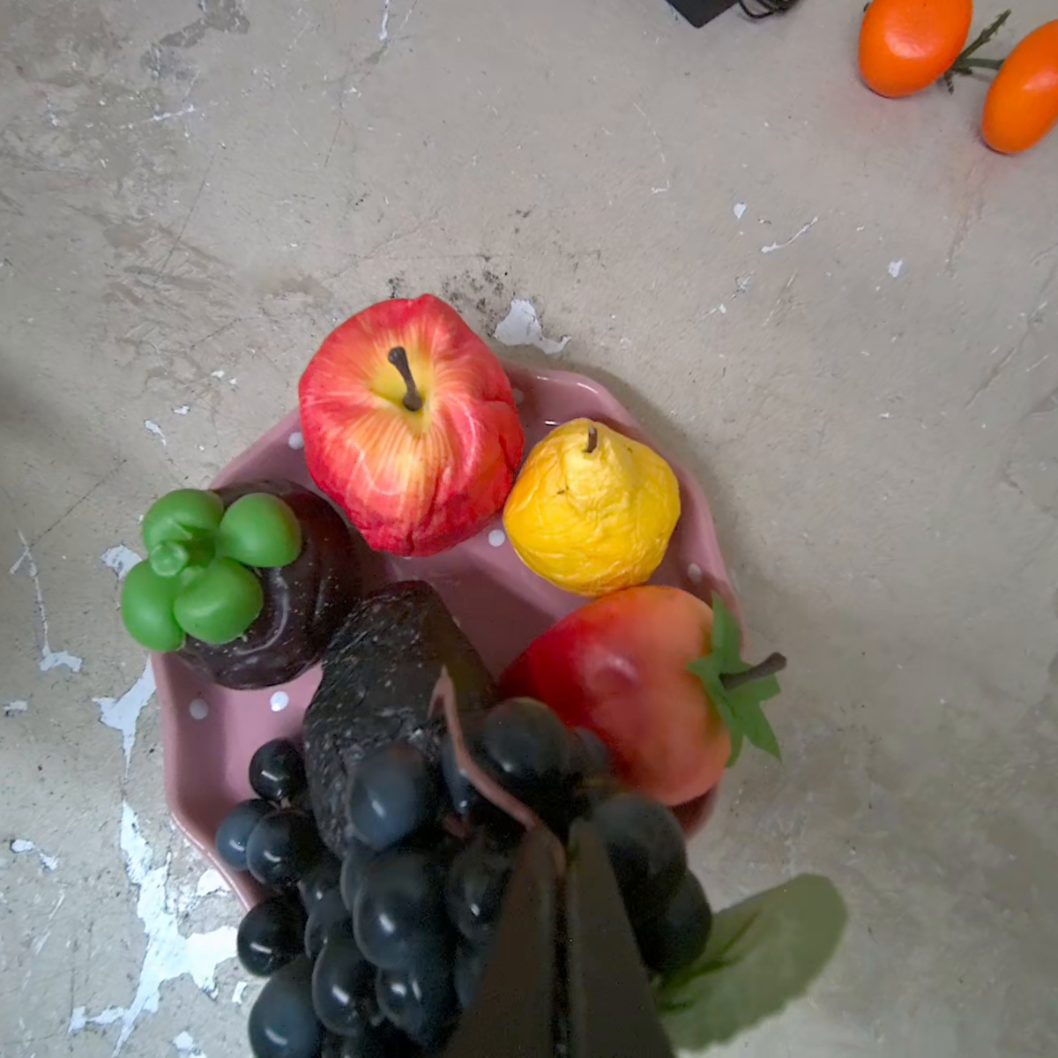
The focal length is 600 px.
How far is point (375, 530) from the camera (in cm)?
17.2
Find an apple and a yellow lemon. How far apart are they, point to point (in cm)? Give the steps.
Apple: pixel (408, 413), depth ≈ 16.2 cm
Yellow lemon: pixel (596, 497), depth ≈ 16.8 cm
Gap in the image plane ≈ 5.6 cm
Depth gap = 16.8 - 16.2 = 0.6 cm
Distance = √(gap in the image plane² + depth gap²) = √(5.6² + 0.6²) = 5.6 cm
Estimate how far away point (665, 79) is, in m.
0.284
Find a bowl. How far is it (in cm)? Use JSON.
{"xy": [214, 721], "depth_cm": 20.3}
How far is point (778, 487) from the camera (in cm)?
23.7
